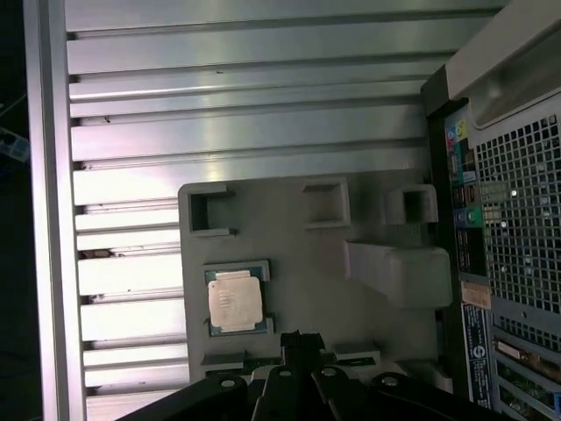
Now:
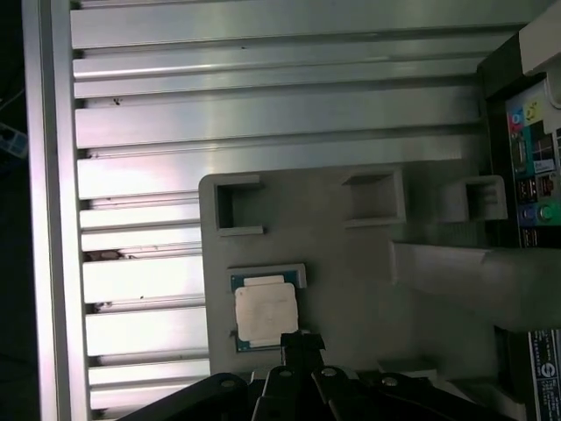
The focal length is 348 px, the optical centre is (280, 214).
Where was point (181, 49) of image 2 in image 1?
[163, 74]
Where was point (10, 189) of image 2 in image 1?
[12, 191]
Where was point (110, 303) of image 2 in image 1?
[102, 296]
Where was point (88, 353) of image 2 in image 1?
[83, 339]
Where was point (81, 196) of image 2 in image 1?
[76, 203]
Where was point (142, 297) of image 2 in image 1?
[129, 290]
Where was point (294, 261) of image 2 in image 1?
[259, 258]
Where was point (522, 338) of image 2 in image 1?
[458, 325]
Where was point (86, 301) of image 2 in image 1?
[81, 293]
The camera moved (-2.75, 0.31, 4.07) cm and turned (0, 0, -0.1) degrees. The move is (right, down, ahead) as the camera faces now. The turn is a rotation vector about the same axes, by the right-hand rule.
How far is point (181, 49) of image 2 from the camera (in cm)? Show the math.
In image 1: (163, 74)
Lens distortion: small
Corrected for the turn = (163, 74) rotated by (0, 0, 0.1) degrees = (163, 74)
Disparity in y = 74 - 49 = 25 px
Pixels from centre = 74 - 214 = -140 px
Depth = (focal length * move down - pixels from centre * move ahead) / disparity = (348 * 0.31 - (-140) * 4.07) / 25 = (107.88 - (-569.8)) / 25 = 677.68 / 25 = 27.1 cm
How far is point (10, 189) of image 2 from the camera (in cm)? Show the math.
In image 1: (12, 191)
Lens distortion: small
Corrected for the turn = (12, 191) rotated by (0, 0, 0.1) degrees = (12, 191)
Disparity in x = 12 - 10 = 2 px, too small to triangulate
Depth ~ 106.2 cm
